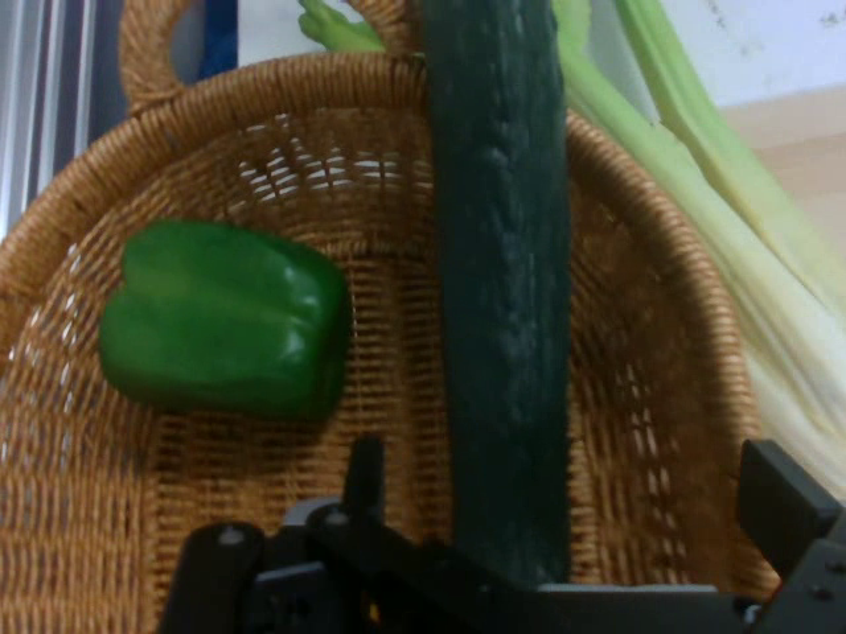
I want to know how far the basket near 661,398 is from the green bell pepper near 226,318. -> 14.6 centimeters
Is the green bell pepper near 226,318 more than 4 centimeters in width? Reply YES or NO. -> YES
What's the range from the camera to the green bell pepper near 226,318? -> 26.6 centimeters
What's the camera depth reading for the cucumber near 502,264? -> 23.1 centimeters
